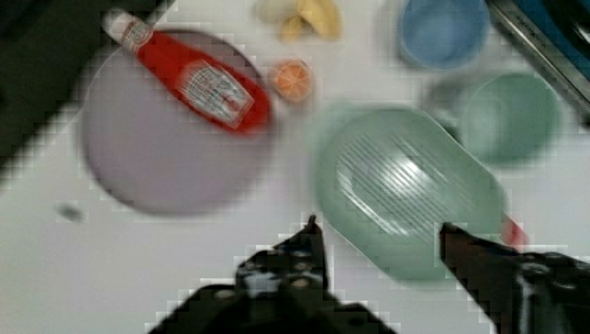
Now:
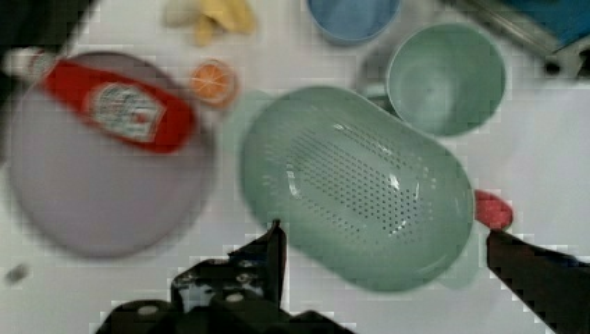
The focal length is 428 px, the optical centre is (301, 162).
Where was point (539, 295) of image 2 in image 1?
on the gripper
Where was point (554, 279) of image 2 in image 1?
on the gripper
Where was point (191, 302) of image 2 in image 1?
on the gripper
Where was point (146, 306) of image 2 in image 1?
on the gripper
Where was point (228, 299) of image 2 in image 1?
on the gripper
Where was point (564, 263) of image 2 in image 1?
on the gripper
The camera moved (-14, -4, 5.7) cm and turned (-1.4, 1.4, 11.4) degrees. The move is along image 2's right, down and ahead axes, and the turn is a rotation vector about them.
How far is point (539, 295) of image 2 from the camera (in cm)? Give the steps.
Match in image 1: it moves with the camera, so can't triangulate
Depth by eye ≈ 13.6 cm
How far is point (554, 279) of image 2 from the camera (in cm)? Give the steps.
Match in image 1: it moves with the camera, so can't triangulate
Depth by eye ≈ 12.9 cm
